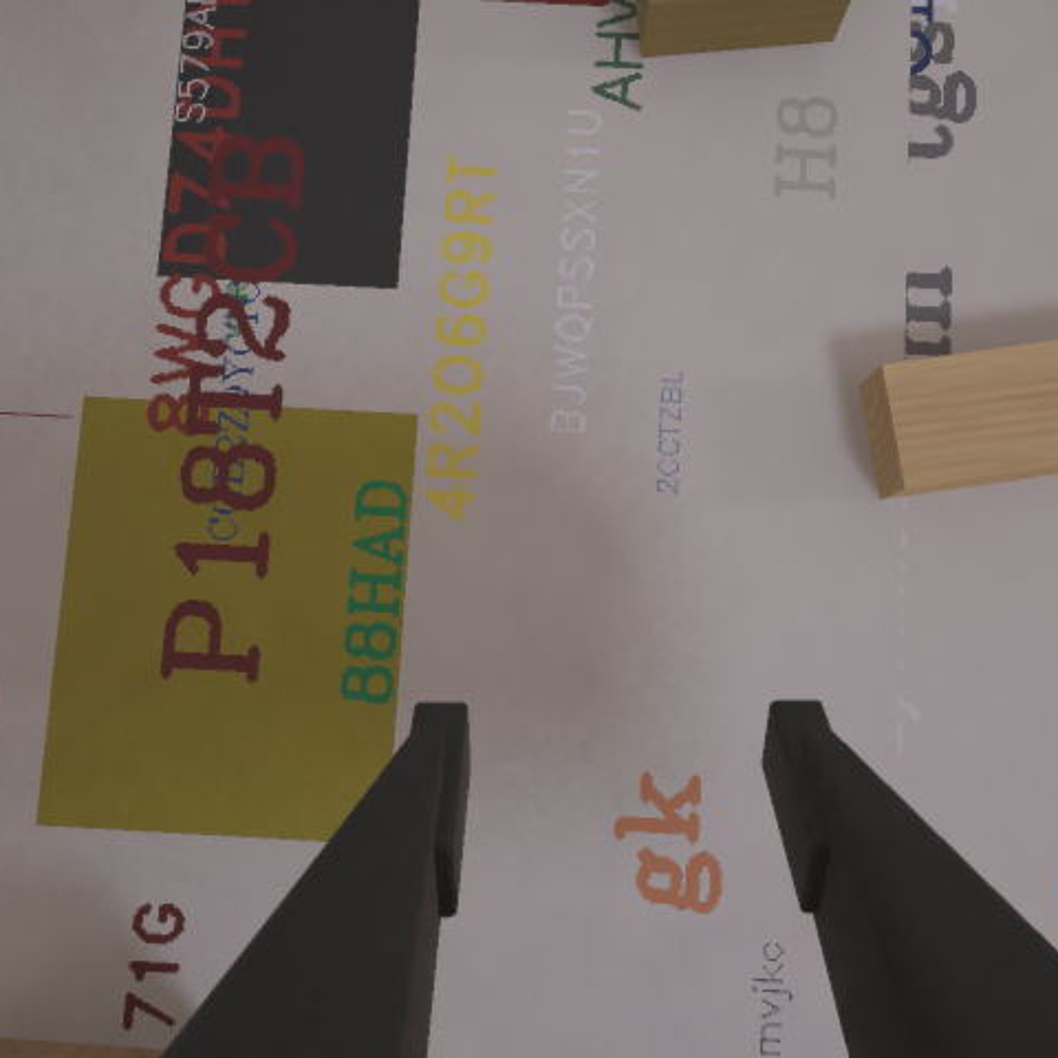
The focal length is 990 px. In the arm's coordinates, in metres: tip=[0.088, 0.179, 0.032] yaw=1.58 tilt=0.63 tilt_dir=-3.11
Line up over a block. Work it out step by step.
Block: pixel (1026, 411)
Spot straight below the gripper: (605, 710)
Offset right in the picture ≈ 0.077 m
Offset up in the picture ≈ 0.054 m
Picture right, in the arm's axes = (cos(yaw), sin(yaw)) = (cos(1.58), sin(1.58)) = (-0.009, 1.000)
Picture up, in the arm's axes = (-sin(yaw), cos(yaw)) = (-1.000, -0.009)
Move = offset right × picture right + offset up × picture up = 0.077 × (-0.009, 1.000) + 0.054 × (-1.000, -0.009) = (-0.055, 0.077) m
Target = tip + move = (0.088, 0.179) + (-0.055, 0.077) = (0.033, 0.256) m
Length of the move = √((-0.055)² + 0.077²) = 0.095 m
Lined up already (within 0.02 m)? 0.095 ≥ 0.02, so no
